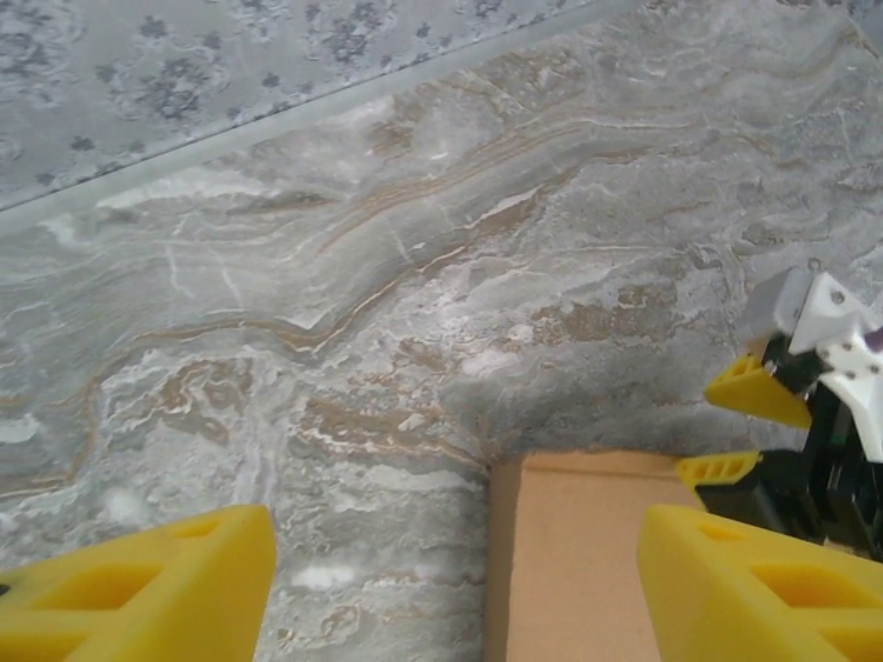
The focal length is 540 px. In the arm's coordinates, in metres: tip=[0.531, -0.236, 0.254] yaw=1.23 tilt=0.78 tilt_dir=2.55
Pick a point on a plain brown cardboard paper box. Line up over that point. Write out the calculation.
Plain brown cardboard paper box: at (566, 599)
Spot straight below the gripper: (363, 510)
Gap right in the image ≈ 0.122 m
Gap up in the image ≈ -0.052 m
Image right, in the arm's axes = (cos(yaw), sin(yaw)) = (cos(1.23), sin(1.23)) = (0.334, 0.942)
Image up, in the arm's axes = (-sin(yaw), cos(yaw)) = (-0.942, 0.334)
Move = gap right × image right + gap up × image up = 0.122 × (0.334, 0.942) + (-0.052) × (-0.942, 0.334) = (0.090, 0.098) m
Goal = tip + move = (0.531, -0.236) + (0.090, 0.098) = (0.621, -0.138) m
Distance to move = √(0.090² + 0.098²) = 0.133 m
Lined up before moving (within 0.02 m)? 0.133 ≥ 0.02, so no
